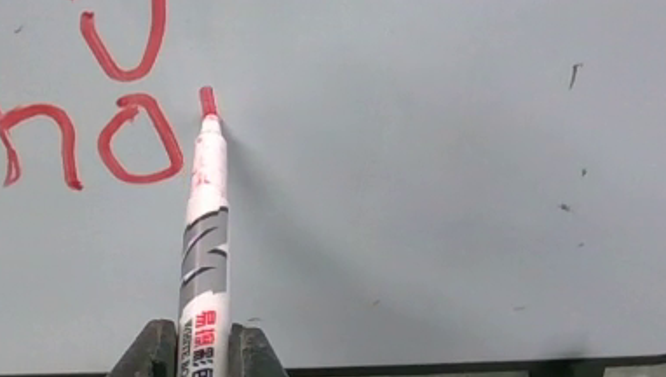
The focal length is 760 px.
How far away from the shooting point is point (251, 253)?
0.223 m

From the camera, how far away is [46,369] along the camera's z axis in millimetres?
241

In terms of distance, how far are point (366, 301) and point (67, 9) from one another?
130 millimetres

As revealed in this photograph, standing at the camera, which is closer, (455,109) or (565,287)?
(455,109)

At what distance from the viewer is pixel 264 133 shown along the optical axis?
19.7 cm

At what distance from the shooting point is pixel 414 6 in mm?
182

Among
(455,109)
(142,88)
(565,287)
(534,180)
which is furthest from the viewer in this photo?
(565,287)

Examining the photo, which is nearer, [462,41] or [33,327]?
[462,41]

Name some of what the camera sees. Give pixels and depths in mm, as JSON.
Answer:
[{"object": "small black-framed white whiteboard", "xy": [532, 98], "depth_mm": 205}, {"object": "white marker pen", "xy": [197, 362], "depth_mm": 134}]

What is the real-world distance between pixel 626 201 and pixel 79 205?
0.160 m

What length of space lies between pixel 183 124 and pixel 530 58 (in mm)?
88

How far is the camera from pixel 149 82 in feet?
0.596

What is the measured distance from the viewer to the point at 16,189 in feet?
0.637

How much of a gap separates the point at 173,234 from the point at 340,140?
0.055 metres

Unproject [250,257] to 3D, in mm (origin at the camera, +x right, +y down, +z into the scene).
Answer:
(-25, 21, 225)

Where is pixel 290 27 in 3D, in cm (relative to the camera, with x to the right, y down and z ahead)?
(-1.1, -3.7, 18.0)

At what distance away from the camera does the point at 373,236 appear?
22.8 centimetres

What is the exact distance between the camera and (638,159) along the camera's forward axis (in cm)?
22.7
